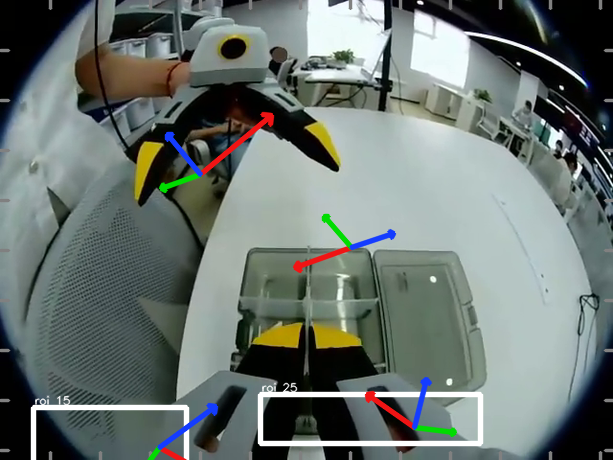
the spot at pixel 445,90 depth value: 2679 mm.
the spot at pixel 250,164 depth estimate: 364 mm.
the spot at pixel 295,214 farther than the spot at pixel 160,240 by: 82 mm.
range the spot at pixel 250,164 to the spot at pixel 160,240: 231 mm.
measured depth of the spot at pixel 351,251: 184 mm.
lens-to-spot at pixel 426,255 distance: 192 mm.
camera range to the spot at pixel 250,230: 258 mm.
